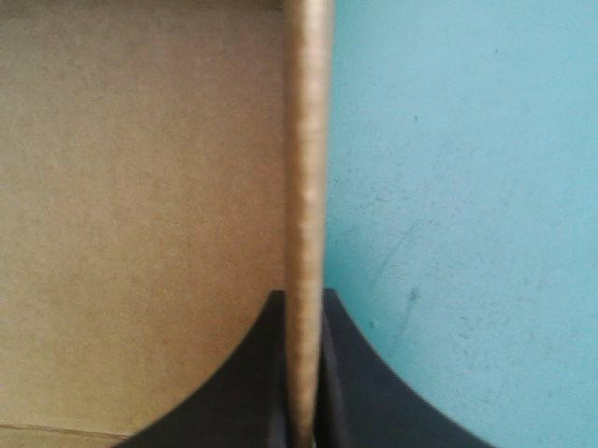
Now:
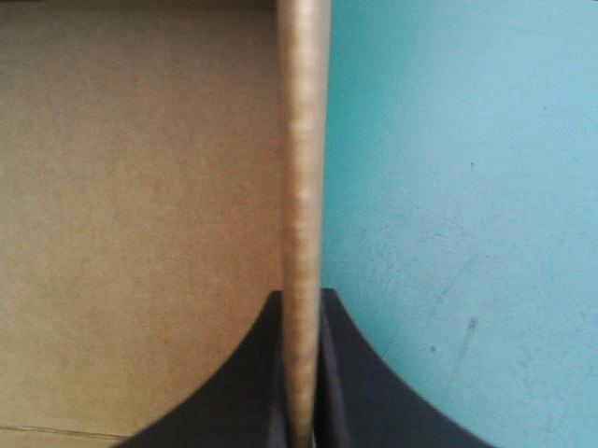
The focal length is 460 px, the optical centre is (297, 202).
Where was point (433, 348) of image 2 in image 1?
[372, 324]
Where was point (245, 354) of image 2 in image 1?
on the gripper
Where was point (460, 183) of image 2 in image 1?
[402, 140]
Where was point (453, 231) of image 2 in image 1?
[395, 196]
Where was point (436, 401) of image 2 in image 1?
hidden
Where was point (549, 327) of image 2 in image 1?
[491, 295]
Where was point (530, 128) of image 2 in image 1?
[478, 74]
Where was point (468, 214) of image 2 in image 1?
[411, 175]
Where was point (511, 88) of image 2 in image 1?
[460, 26]
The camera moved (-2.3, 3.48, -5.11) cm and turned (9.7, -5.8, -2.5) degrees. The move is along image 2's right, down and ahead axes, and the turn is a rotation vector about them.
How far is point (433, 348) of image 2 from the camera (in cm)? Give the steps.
Same point in image 1: (372, 324)
Lens distortion: small
Without the rotation = (372, 324) rotated by (-9.7, 5.8, 2.5) degrees = (420, 421)
Disparity in y = 421 − 348 = 73 px
Pixels from centre = 421 − 202 = 219 px
Depth = (focal length × move down − pixels from centre × move ahead) ÷ disparity = (460 × 3.48 − 219 × (-5.11)) ÷ 73 = (1600.8 − (-1119.09)) ÷ 73 = 2719.89 ÷ 73 = 37.3 cm
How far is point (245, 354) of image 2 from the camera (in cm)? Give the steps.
Same point in image 1: it moves with the camera, so can't triangulate
Depth by eye ≈ 8.7 cm
